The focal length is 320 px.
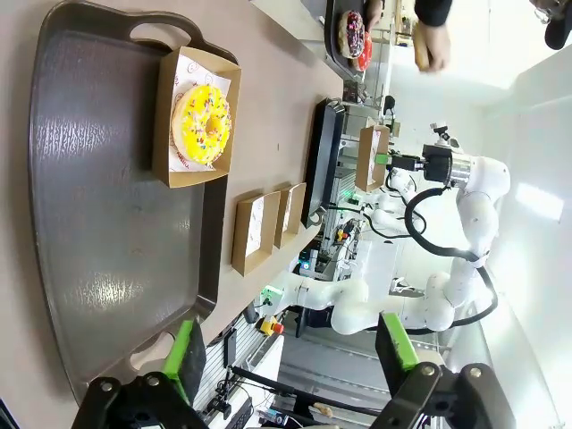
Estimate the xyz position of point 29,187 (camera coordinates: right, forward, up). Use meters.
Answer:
(-0.196, 0.192, 0.024)

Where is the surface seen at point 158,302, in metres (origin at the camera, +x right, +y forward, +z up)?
(-0.165, 0.390, -0.110)

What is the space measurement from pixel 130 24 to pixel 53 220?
181 millimetres

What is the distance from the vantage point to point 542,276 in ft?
6.814

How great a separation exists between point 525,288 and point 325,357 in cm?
263.9

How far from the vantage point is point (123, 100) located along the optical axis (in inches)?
10.51

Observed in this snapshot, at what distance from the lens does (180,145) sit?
32.9 centimetres

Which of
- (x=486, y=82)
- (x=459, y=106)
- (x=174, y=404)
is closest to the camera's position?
(x=174, y=404)

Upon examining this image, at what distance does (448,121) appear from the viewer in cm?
432.1

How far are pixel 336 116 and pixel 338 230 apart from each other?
173.2cm

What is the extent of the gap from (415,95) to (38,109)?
4929 millimetres

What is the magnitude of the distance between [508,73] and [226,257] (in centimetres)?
436.4

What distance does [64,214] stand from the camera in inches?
9.24

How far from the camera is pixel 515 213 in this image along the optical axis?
113.86 inches

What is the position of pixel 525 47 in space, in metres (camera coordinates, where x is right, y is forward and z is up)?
(3.292, 3.069, 2.333)

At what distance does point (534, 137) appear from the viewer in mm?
2563

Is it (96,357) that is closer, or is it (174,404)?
(174,404)

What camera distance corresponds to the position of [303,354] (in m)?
4.001

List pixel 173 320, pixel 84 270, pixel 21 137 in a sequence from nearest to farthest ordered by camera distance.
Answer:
pixel 21 137
pixel 84 270
pixel 173 320

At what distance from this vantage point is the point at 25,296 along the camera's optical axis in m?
0.206

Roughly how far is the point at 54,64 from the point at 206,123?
0.644 feet

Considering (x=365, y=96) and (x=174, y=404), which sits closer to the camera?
(x=174, y=404)
